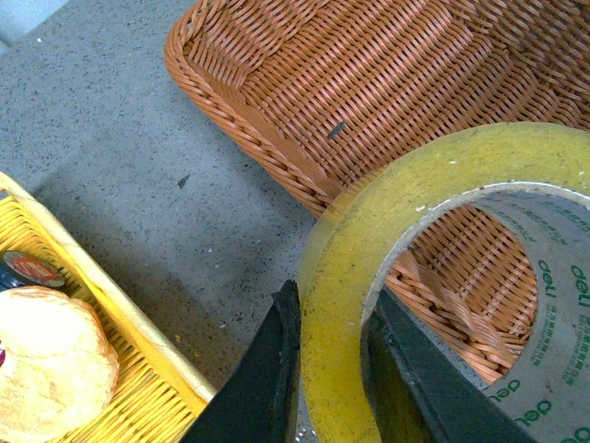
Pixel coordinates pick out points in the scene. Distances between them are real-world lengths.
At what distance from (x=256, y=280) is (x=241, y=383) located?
0.20 m

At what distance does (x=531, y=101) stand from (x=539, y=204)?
0.22m

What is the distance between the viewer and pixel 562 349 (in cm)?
11.7

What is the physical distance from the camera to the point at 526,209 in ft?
0.36

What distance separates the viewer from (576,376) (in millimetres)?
110

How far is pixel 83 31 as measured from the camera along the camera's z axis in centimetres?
32.3

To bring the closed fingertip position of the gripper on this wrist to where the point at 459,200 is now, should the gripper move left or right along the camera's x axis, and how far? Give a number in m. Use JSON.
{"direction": "right", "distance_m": 0.028}

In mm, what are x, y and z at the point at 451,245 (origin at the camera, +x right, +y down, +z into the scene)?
(107, 12, 251)

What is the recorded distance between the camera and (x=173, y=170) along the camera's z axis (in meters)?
0.29

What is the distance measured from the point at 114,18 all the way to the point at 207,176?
0.582 feet

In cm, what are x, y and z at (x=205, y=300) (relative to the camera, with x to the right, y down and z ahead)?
(-6.4, 5.3, 26.5)

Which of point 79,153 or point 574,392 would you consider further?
point 79,153

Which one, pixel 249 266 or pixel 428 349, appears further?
pixel 249 266

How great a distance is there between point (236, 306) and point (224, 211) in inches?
2.81

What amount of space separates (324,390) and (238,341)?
18.4 cm

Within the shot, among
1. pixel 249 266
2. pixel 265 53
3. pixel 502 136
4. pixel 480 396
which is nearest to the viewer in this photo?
pixel 480 396

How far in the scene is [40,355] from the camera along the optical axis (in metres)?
0.19

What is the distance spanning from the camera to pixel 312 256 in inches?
3.69

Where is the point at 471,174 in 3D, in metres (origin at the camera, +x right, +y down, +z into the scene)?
(0.041, -0.012, 0.084)

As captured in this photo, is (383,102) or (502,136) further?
(383,102)

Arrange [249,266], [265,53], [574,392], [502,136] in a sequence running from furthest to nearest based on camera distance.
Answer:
1. [265,53]
2. [249,266]
3. [574,392]
4. [502,136]

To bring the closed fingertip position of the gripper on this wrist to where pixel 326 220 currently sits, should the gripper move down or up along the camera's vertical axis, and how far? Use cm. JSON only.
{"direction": "up", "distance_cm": 2.0}

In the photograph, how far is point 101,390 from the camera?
213 mm

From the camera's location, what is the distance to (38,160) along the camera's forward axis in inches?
11.65

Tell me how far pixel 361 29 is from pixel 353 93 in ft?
0.19

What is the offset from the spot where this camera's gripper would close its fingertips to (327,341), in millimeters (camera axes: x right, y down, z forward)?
(-3, 8, -17)

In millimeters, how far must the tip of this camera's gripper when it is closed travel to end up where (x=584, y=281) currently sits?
78
